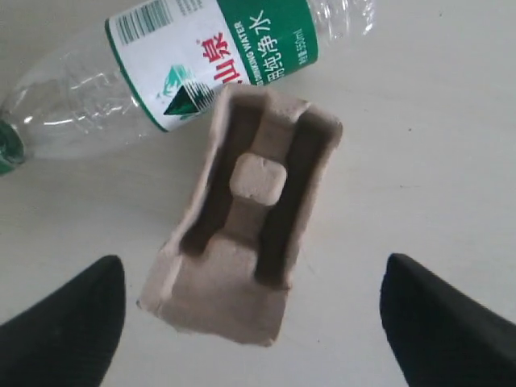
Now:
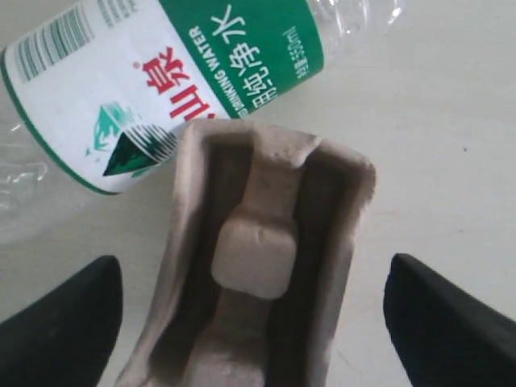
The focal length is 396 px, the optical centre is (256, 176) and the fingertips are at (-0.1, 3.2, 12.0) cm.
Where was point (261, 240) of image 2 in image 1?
[264, 166]
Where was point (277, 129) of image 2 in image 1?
[283, 94]
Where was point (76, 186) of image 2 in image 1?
[145, 119]
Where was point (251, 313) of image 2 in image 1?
[250, 222]
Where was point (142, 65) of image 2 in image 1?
[201, 42]
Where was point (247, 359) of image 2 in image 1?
[247, 245]
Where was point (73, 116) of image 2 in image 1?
[153, 70]
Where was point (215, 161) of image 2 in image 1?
[234, 119]
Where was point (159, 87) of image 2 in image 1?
[210, 58]
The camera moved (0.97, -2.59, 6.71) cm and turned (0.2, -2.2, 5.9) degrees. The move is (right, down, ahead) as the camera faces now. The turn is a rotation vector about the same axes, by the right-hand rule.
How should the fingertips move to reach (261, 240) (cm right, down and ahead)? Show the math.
Match in image 1: (264, 166)
Lens distortion: small
With the camera's turn undone = (264, 166) rotated by (-0.2, 2.2, -5.9) degrees = (278, 166)
Disparity in y = 166 − 240 = -74 px
Pixels from centre = 166 − 176 = -10 px
Depth = (focal length × move down − pixels from centre × move ahead) / disparity = (396 × (-2.59) − (-10) × 6.71) / (-74) = (-1025.64 − (-67.1)) / (-74) = -958.54 / (-74) = 13.0 cm
Right of the camera = (x − centre x) × depth / focal length = (261 − 256) × 13.0 / 396 = 0.2 cm
Down from the camera = (y − centre y) × depth / focal length = (240 − 176) × 13.0 / 396 = 2.1 cm
Offset = (right, down, depth) − fingertips = (0.2, 2.1, 13.0) − (-0.1, 3.2, 12.0) = (0.3, -1.1, 1.0) cm
Would the fingertips close on that exact spot? maybe
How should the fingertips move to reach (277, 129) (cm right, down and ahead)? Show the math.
Match in image 1: (283, 94)
Lens distortion: small
With the camera's turn undone = (283, 94) rotated by (-0.2, 2.2, -5.9) degrees = (290, 92)
Disparity in y = 92 − 129 = -37 px
Pixels from centre = 92 − 176 = -84 px
Depth = (focal length × move down − pixels from centre × move ahead) / disparity = (396 × (-2.59) − (-84) × 6.71) / (-37) = (-1025.64 − (-563.64)) / (-37) = -462 / (-37) = 12.5 cm
Right of the camera = (x − centre x) × depth / focal length = (277 − 256) × 12.5 / 396 = 0.7 cm
Down from the camera = (y − centre y) × depth / focal length = (129 − 176) × 12.5 / 396 = -1.5 cm
Offset = (right, down, depth) − fingertips = (0.7, -1.5, 12.5) − (-0.1, 3.2, 12.0) = (0.8, -4.7, 0.5) cm
Would the fingertips close on that exact spot? no
